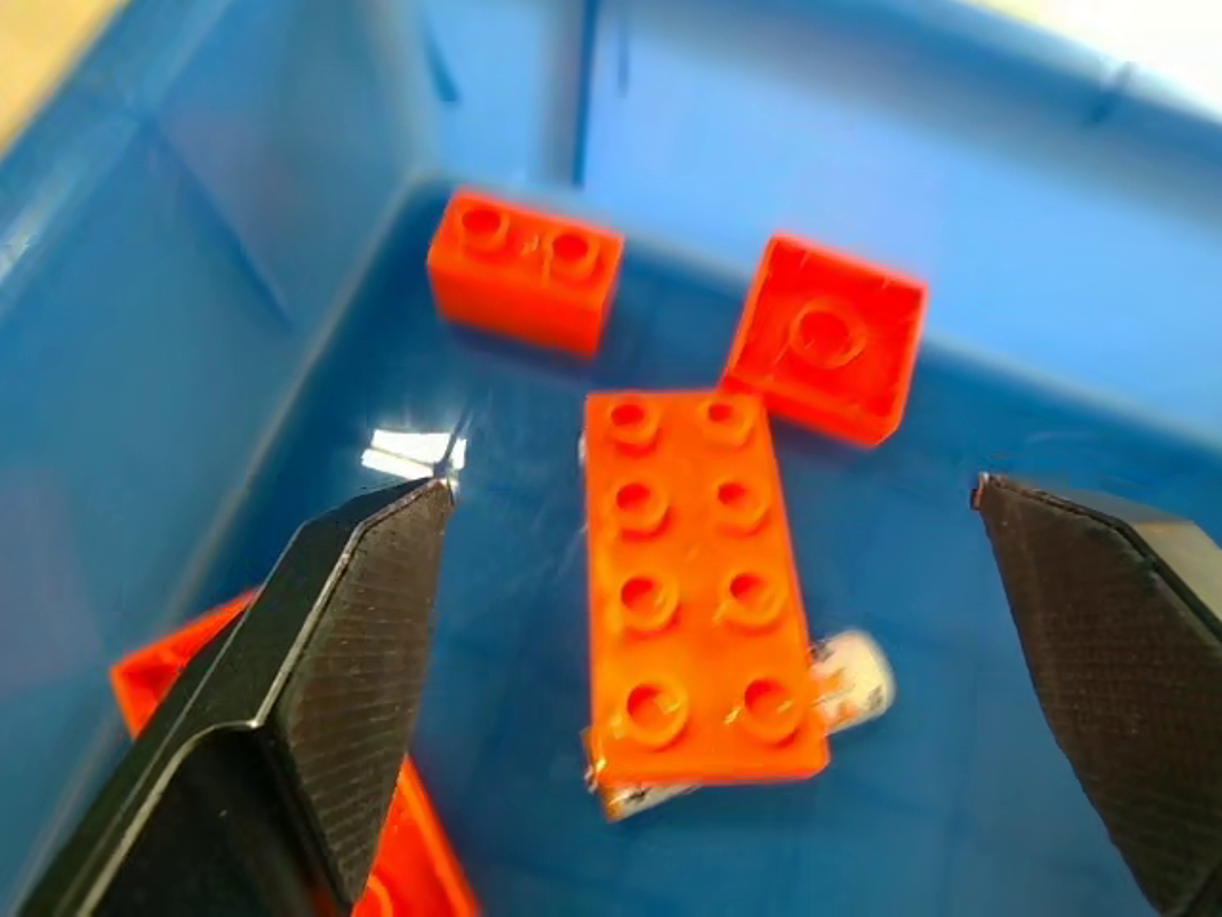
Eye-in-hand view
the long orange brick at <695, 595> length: 6.4 cm.
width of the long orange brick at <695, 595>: 3.2 cm.
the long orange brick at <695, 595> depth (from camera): 11.9 cm.
